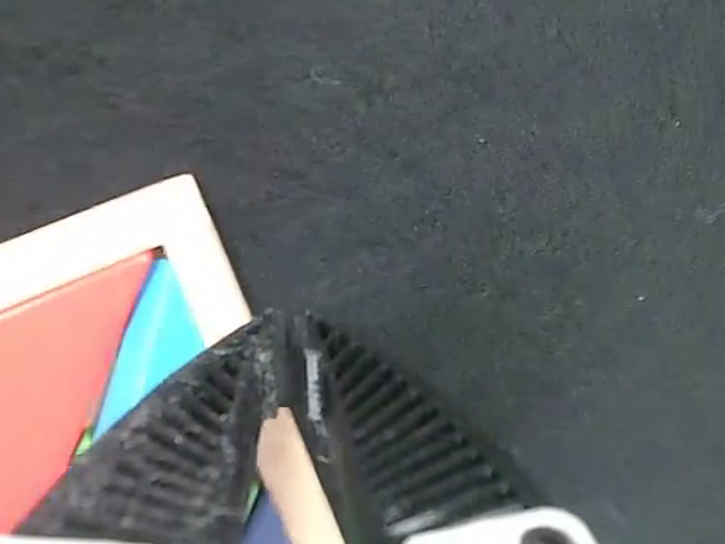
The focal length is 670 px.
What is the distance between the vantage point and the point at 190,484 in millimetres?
90

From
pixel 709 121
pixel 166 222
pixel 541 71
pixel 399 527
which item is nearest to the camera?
pixel 399 527

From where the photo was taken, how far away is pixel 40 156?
122 millimetres

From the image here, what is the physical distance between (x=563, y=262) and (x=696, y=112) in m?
0.054

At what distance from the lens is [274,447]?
0.141 metres

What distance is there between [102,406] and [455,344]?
78 mm

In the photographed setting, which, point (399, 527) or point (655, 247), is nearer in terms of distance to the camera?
point (399, 527)

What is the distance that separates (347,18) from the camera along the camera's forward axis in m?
0.138

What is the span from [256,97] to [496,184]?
59 mm

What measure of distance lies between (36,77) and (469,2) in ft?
0.301

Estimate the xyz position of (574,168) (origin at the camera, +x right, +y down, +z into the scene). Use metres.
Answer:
(0.052, -0.025, 0.164)

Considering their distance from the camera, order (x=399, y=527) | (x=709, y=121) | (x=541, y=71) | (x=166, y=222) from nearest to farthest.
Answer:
1. (x=399, y=527)
2. (x=166, y=222)
3. (x=541, y=71)
4. (x=709, y=121)

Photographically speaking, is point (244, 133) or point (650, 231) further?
point (650, 231)

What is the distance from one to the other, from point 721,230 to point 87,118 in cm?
16.1

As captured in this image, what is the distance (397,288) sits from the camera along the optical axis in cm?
15.1

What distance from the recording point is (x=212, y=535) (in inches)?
3.33

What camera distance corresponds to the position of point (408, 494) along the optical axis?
0.296ft

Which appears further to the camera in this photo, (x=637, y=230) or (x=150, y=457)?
(x=637, y=230)

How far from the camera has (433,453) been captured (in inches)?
3.80

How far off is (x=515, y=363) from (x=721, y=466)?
0.078 m

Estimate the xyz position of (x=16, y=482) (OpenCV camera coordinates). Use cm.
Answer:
(-6.4, 3.9, 12.4)

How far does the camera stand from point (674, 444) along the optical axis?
0.614ft

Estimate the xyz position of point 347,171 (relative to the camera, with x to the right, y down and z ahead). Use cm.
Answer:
(-0.3, -2.2, 14.3)
